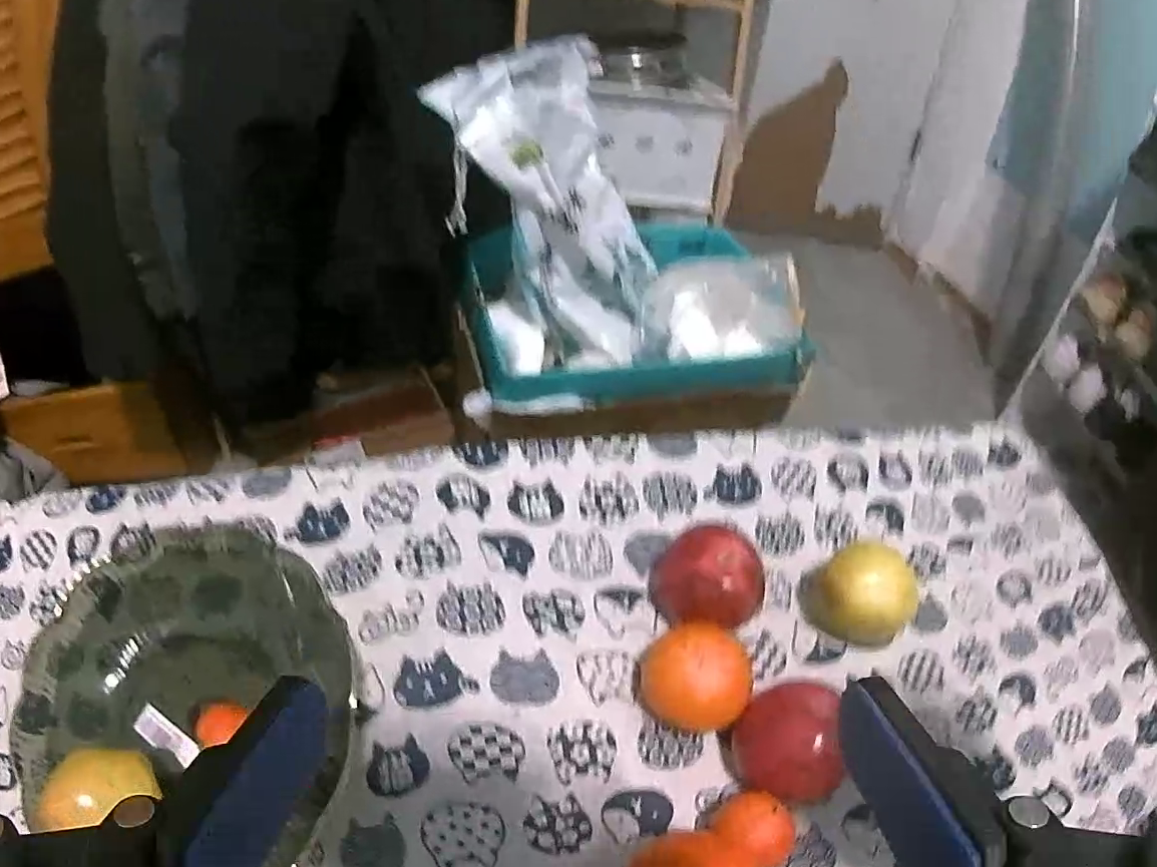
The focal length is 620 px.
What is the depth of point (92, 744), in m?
0.28
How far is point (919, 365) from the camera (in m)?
1.32
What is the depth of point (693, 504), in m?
0.44
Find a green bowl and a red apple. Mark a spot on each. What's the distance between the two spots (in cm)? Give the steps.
Green bowl: pixel (196, 614), depth ≈ 35.0 cm
Red apple: pixel (709, 574), depth ≈ 35.1 cm
Offset in the image plane ≈ 33.4 cm
Depth offset = 35.1 − 35.0 = 0.1 cm
Distance = √(offset in the image plane² + depth offset²) = √(33.4² + 0.1²) = 33.4 cm
